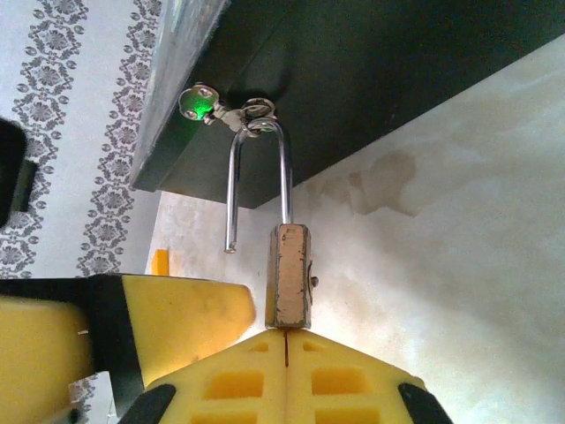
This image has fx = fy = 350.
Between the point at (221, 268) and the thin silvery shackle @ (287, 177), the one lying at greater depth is the point at (221, 268).
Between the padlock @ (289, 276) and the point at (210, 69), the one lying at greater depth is the point at (210, 69).
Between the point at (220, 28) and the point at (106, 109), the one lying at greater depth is the point at (106, 109).
